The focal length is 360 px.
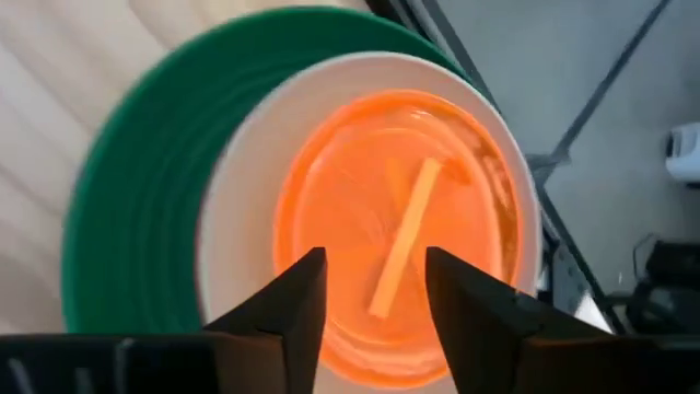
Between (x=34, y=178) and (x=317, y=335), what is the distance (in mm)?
159

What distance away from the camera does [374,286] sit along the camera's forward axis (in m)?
0.182

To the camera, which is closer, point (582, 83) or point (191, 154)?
point (191, 154)

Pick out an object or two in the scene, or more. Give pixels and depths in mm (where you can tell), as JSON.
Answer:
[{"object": "dark green plate", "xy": [130, 208], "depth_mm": 142}, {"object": "small clear orange plate", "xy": [395, 229]}, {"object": "beige plate", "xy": [236, 286], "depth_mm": 148}]

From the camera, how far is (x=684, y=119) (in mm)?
2842

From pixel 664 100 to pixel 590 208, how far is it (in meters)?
1.378

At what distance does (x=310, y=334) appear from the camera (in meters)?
0.077

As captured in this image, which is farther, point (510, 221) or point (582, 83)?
point (582, 83)

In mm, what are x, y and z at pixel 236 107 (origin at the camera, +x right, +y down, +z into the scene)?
(-53, -43, 169)

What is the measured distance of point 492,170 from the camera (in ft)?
0.703

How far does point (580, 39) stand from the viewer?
211.9 cm

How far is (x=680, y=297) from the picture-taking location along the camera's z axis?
2.199 metres

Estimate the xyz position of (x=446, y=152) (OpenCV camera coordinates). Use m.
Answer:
(0.057, -0.027, 0.206)

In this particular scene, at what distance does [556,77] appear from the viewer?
1969 mm

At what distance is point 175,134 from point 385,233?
110mm

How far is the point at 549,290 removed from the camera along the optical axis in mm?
314

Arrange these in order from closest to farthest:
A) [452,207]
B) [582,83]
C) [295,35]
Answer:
[295,35], [452,207], [582,83]

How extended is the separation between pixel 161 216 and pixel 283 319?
0.112m
